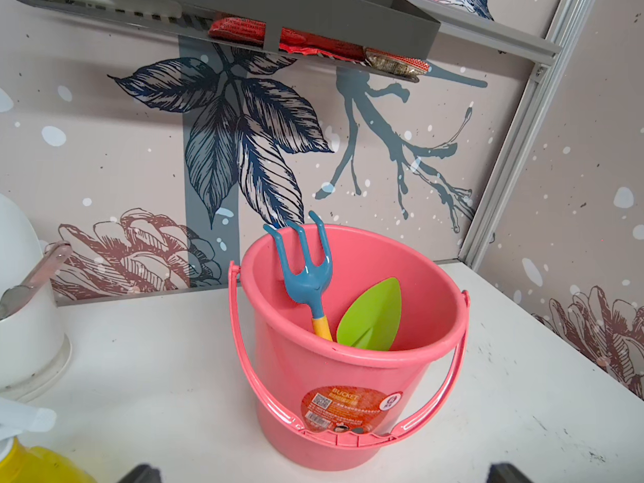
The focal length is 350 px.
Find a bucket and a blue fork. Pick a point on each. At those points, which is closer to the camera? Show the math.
Bucket: pixel (309, 373), depth ≈ 26.6 cm
Blue fork: pixel (306, 285), depth ≈ 37.7 cm
Comparison: 26.6 < 37.7
Closer: bucket
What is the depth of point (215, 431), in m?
0.371
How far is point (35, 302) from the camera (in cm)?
32.7
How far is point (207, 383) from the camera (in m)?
0.417
